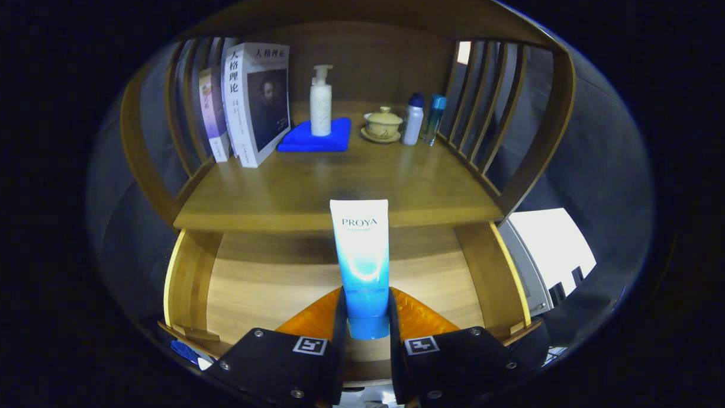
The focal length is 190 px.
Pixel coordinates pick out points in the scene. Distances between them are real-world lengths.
the spot at (309, 240)–the spot at (383, 291) distance = 24.1cm
the spot at (473, 98)–the spot at (425, 342) distance = 44.7cm
the spot at (447, 95)–the spot at (357, 299) distance = 53.0cm
the spot at (473, 98) distance from lens = 29.4cm
the spot at (447, 95) distance from lens = 39.1cm
measured depth of the spot at (425, 342) = 5.8cm
the spot at (383, 291) camera range = 11.7cm
